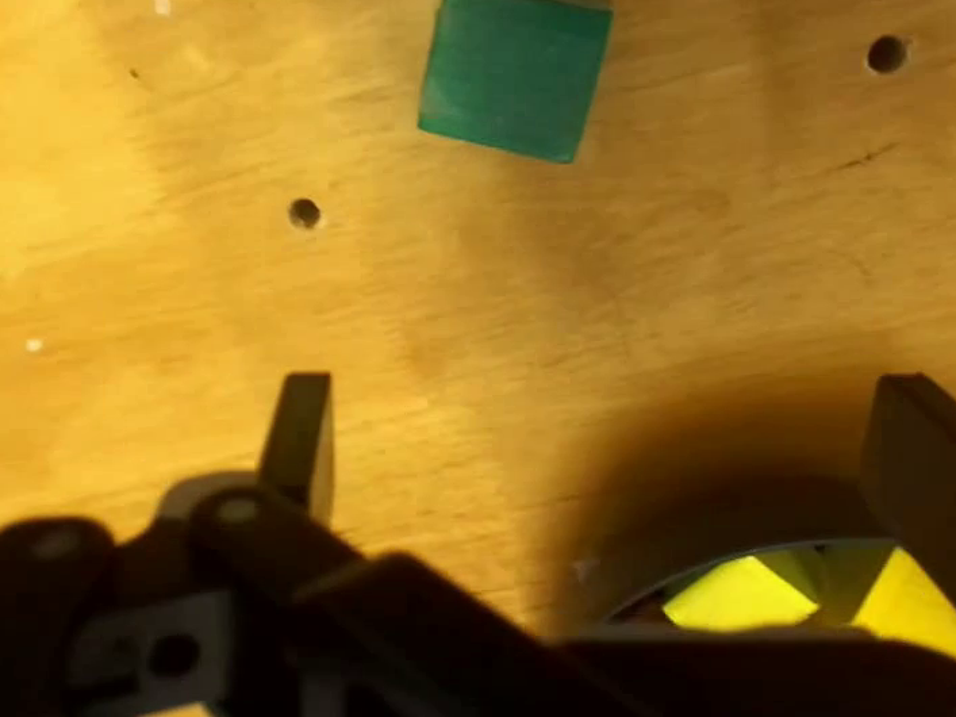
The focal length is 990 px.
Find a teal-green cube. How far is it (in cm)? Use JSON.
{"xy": [519, 33], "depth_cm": 23.0}
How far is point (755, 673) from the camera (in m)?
0.090
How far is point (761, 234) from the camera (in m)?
0.271
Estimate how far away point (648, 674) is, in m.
0.089
